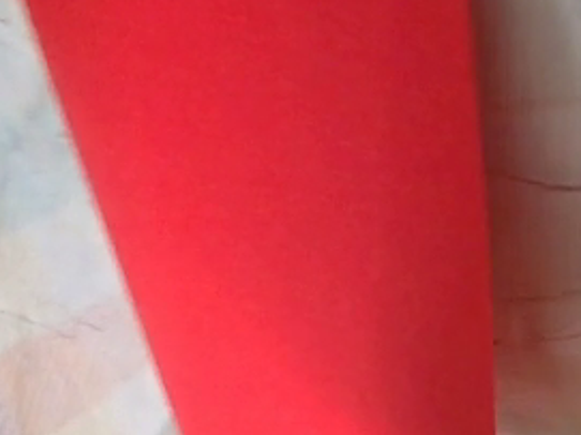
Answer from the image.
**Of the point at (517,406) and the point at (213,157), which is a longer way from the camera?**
The point at (213,157)

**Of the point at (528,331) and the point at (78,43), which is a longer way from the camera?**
The point at (78,43)

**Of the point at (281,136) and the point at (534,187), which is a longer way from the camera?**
The point at (281,136)

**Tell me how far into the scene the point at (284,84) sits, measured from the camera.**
10.5 cm

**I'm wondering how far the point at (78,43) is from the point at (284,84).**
4.9 cm

